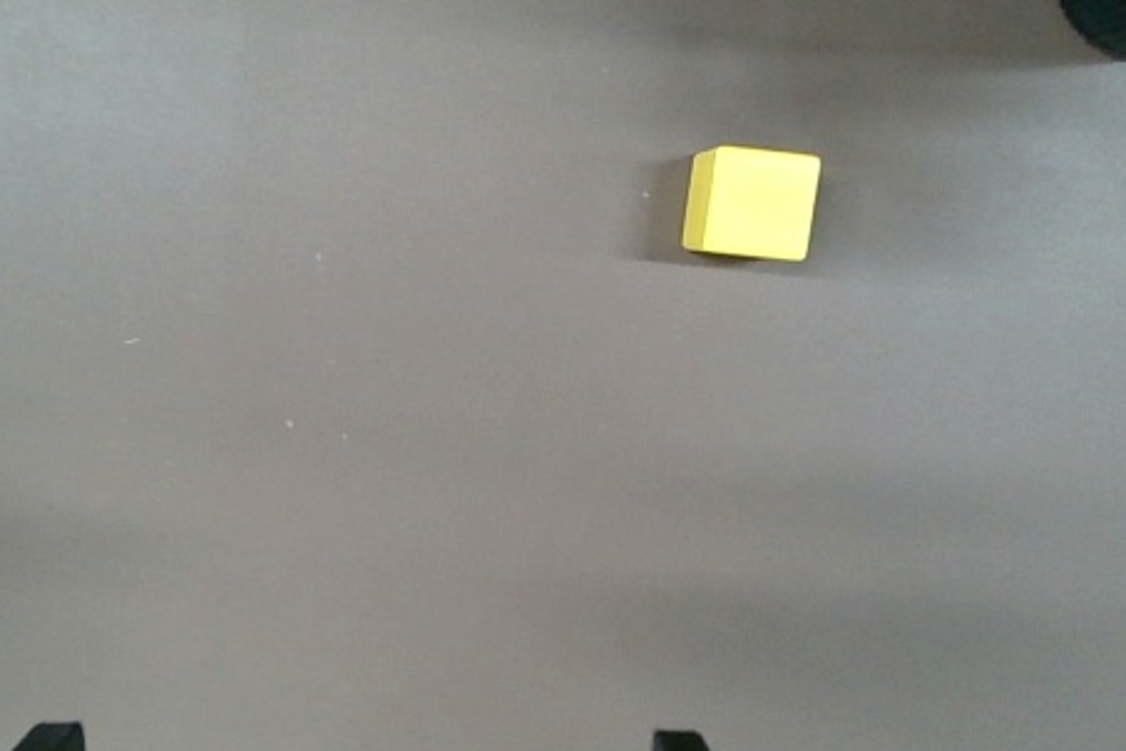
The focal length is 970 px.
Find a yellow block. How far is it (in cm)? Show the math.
Pixel: (751, 205)
Endpoints: (745, 256), (757, 147)
Span in the image = sqrt((757 - 745)**2 + (256 - 147)**2) = 110 px
Physical span ~ 5.0 cm
Distance from the camera = focal length * physical span / span in the image = 970 * 5.0 / 110 = 44.1 cm
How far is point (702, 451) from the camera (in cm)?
52.4
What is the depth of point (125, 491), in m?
0.535
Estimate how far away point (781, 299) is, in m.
0.509
